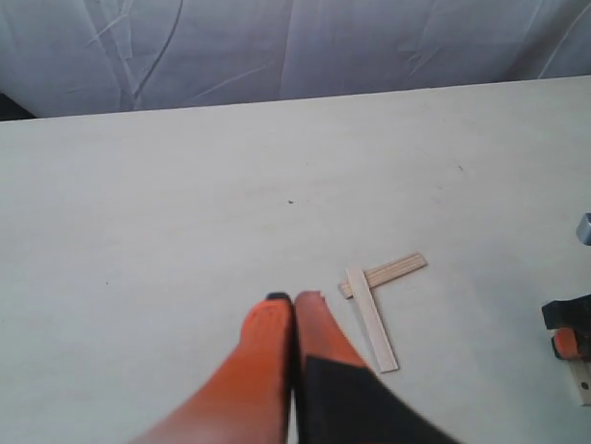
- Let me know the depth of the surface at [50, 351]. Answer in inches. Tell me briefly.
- 16.6 inches, roughly.
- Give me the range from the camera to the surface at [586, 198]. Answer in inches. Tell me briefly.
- Maybe 27.0 inches.
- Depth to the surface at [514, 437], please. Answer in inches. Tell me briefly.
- Somewhere near 17.5 inches.
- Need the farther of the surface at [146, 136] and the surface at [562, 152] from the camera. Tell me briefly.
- The surface at [562, 152], I'd say.
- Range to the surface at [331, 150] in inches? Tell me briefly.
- Somewhere near 25.9 inches.
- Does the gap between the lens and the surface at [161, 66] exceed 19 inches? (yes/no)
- yes
